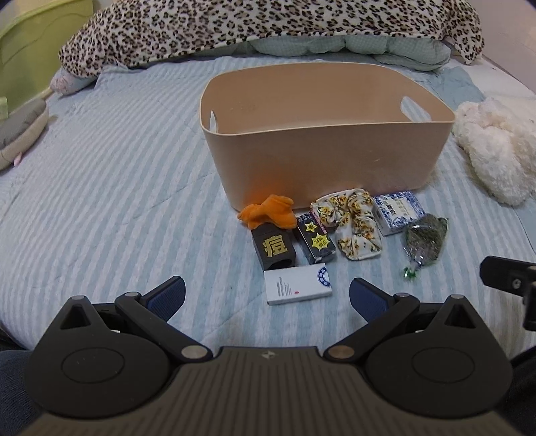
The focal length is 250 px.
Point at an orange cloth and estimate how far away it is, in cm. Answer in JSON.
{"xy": [268, 211], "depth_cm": 23.7}
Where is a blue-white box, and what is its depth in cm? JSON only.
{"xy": [399, 211], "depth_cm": 25.7}
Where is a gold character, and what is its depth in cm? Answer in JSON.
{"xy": [273, 250], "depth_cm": 22.6}
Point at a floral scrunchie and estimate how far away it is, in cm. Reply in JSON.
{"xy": [352, 223], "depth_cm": 24.6}
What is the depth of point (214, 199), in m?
0.30
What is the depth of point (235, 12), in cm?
53.3
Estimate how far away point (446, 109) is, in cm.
23.0
